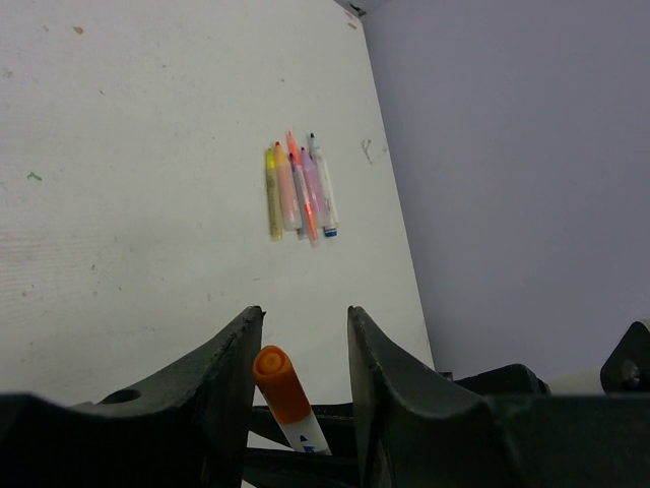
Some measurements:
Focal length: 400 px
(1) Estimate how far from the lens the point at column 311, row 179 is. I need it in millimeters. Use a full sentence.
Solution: In camera coordinates, the point at column 311, row 179 has a depth of 498 mm.
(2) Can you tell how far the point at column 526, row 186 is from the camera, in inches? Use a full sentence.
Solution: In this image, the depth of the point at column 526, row 186 is roughly 26.3 in.
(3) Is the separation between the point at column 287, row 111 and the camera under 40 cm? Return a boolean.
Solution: False
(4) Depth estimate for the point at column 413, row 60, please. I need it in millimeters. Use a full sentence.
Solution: The camera sees the point at column 413, row 60 at a depth of 754 mm.
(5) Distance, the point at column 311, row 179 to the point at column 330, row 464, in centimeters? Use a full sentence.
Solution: The segment joining the point at column 311, row 179 and the point at column 330, row 464 has a length of 38.7 cm.
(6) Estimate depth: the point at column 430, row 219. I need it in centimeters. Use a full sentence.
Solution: The point at column 430, row 219 lies at roughly 76.2 cm from the camera.
